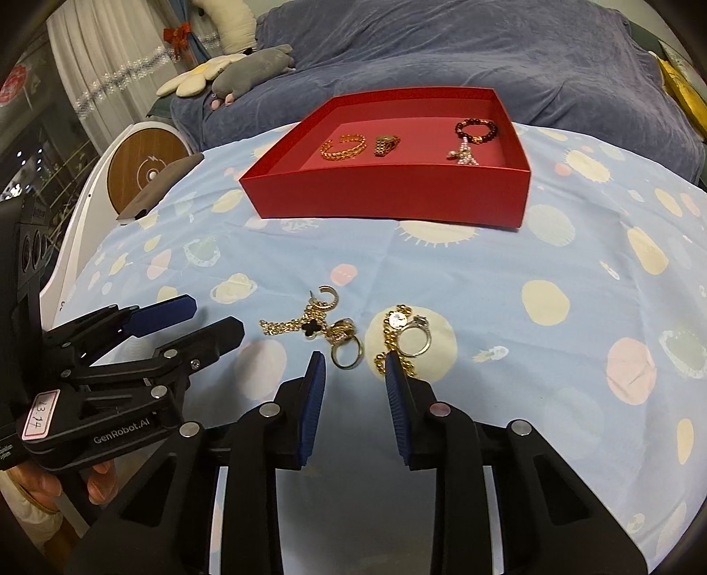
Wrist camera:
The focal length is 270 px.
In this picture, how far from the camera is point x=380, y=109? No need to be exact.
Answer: approx. 336 millimetres
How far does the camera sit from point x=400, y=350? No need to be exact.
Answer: approx. 146 millimetres
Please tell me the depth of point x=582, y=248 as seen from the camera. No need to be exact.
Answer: approx. 151 millimetres
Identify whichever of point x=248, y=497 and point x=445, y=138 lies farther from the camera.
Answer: point x=445, y=138
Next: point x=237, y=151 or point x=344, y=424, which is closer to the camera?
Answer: point x=344, y=424
